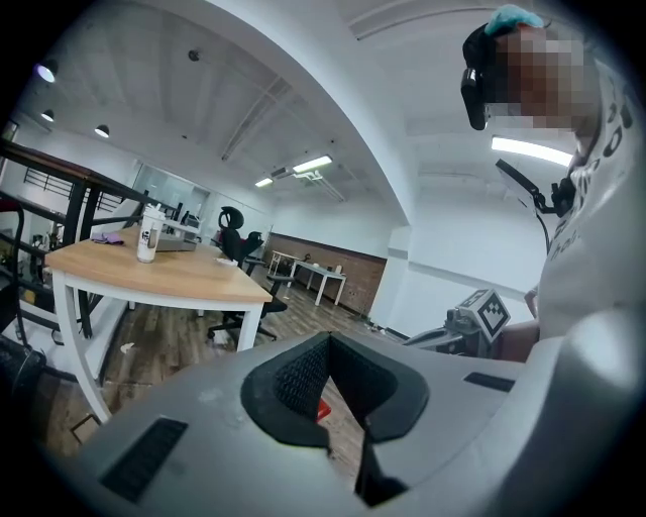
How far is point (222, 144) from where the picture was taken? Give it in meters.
3.686 m.
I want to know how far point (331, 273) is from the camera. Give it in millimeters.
Point (331, 273) sits about 3583 mm away.
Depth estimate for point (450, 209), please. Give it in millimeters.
It's roughly 2399 mm from the lens.
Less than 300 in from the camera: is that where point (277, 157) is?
yes
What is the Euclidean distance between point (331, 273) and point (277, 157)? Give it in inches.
I get 146.1 in.
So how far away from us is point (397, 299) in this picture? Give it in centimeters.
Estimated at 277.6 cm.
